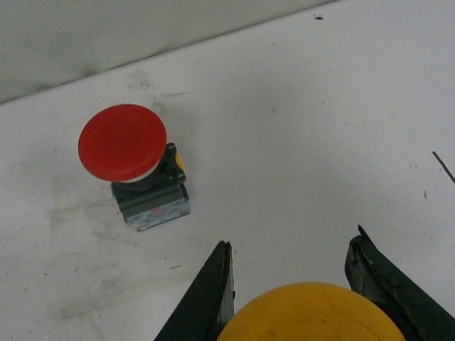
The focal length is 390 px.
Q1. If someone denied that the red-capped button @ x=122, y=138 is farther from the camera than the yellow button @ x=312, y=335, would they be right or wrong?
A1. wrong

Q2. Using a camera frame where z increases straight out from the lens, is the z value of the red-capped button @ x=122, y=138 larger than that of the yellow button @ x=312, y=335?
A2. yes

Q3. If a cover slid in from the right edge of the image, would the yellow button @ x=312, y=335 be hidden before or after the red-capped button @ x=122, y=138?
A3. before

